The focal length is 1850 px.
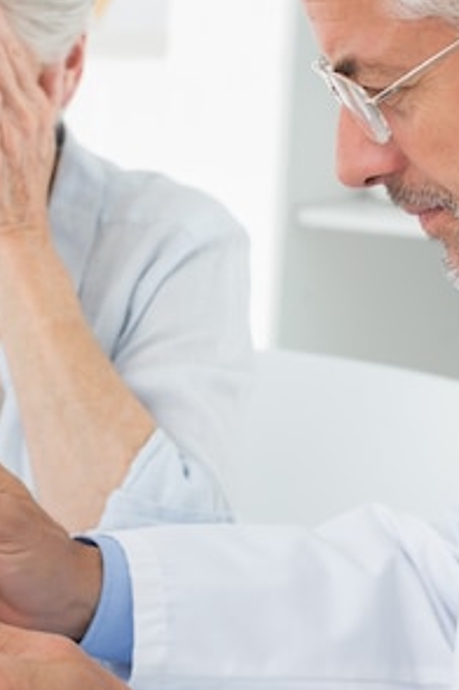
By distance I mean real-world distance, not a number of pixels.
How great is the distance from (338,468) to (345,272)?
0.55 meters

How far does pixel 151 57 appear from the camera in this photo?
2380 millimetres

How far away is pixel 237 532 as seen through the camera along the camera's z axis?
1283mm

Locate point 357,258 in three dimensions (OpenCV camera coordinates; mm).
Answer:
(157, -107, 2292)

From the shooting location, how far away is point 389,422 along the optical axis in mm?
1749

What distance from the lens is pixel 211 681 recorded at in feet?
3.92

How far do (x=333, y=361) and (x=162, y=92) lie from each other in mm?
729

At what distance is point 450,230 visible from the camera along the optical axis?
112 cm

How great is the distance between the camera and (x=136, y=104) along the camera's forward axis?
243cm

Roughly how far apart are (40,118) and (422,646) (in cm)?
59

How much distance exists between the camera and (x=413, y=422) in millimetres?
1741

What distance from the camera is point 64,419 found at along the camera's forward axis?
1.46m

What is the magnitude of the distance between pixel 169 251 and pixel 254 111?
0.77 metres

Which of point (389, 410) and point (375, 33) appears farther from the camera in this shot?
point (389, 410)

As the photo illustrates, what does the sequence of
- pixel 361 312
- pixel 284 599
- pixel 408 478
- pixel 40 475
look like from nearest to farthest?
pixel 284 599 < pixel 40 475 < pixel 408 478 < pixel 361 312

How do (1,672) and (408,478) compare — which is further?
(408,478)

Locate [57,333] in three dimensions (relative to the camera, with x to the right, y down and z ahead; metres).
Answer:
(-0.14, -0.01, 1.50)

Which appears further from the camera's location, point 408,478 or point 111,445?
point 408,478

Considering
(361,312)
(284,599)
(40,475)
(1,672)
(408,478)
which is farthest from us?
(361,312)

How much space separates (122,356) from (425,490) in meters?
0.33

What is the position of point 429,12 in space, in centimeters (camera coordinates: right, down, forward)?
(11, -19, 106)

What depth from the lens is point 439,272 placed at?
2.45 meters

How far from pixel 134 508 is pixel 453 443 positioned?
41 centimetres
